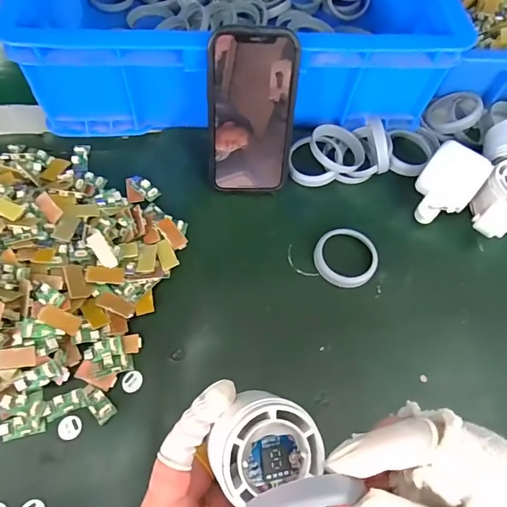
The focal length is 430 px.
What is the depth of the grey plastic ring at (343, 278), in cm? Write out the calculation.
Opposite edges: (313, 258), (378, 258)
True size: about 6.2 cm
Size in the image = 378 - 313 = 65 px
Depth = focal length * true size / size in the image = 430 * 6.2 / 65 = 41.0 cm
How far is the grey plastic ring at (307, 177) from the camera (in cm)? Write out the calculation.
Opposite edges: (295, 142), (326, 185)
True size: about 5.7 cm
Size in the image = sqrt((326 - 295)^2 + (185 - 142)^2) = 53 px
Depth = focal length * true size / size in the image = 430 * 5.7 / 53 = 46.2 cm
